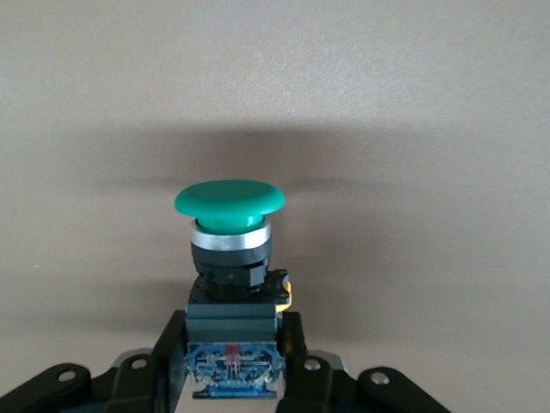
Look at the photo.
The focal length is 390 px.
Is the spot at pixel (378, 407) further back in the scene than the spot at pixel (379, 245)?
[A] No
[B] Yes
A
how far the spot at pixel (114, 96) from the spot at pixel (485, 62)
[A] 8.1 cm
[B] 16.9 cm
B
How far is the spot at pixel (485, 62) from me, looking through this camera?
[A] 9.9 cm
[B] 28.6 cm
[C] 16.8 cm
C
How far is the spot at pixel (363, 403) from where the picture was taken?
[A] 6.2 cm
[B] 10.8 cm
[C] 18.7 cm
[D] 32.5 cm
B
